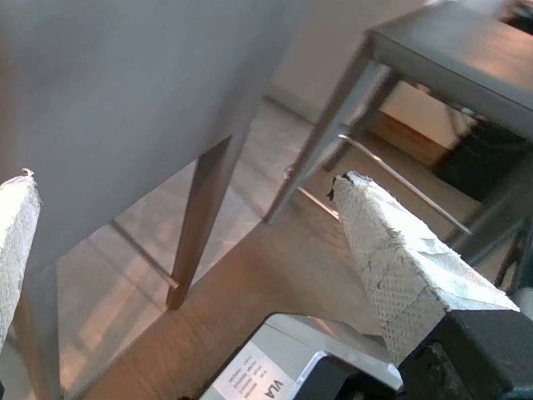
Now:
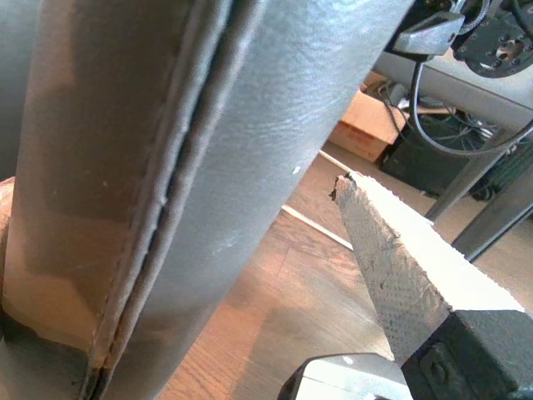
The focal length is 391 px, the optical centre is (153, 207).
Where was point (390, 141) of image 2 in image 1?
[448, 146]
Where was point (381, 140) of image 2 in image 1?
[439, 144]
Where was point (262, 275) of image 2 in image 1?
[276, 254]
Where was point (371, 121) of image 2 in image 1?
[429, 124]
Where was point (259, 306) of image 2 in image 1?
[266, 278]
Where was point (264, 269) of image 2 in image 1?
[280, 249]
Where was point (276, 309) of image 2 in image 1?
[281, 285]
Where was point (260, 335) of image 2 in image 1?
[260, 303]
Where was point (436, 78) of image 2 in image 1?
[448, 80]
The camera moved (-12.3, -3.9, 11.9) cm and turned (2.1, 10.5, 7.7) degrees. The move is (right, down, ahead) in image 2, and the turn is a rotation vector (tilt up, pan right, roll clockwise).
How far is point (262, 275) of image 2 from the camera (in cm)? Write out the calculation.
Match in image 1: (276, 254)
Lens distortion: small
With the camera's turn undone = (276, 254) rotated by (-2.1, -10.5, -7.7) degrees = (207, 255)
Shift in x = 207 - 262 = -55 px
Pixels from centre = 207 - 153 = 54 px
Depth = (focal length × move right - pixels from centre × move ahead) / shift = (391 × (-12.3) - 54 × 11.9) / (-55) = (-4809.3 - 642.6) / (-55) = -5451.9 / (-55) = 99.1 cm
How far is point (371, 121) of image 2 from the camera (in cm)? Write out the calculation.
Match in image 1: (429, 124)
Lens distortion: small
With the camera's turn undone = (429, 124) rotated by (-2.1, -10.5, -7.7) degrees = (321, 118)
Shift in x = 321 - 371 = -50 px
Pixels from centre = 321 - 153 = 168 px
Depth = (focal length × move right - pixels from centre × move ahead) / shift = (391 × (-12.3) - 168 × 11.9) / (-50) = (-4809.3 - 1999.2) / (-50) = -6808.5 / (-50) = 136.2 cm
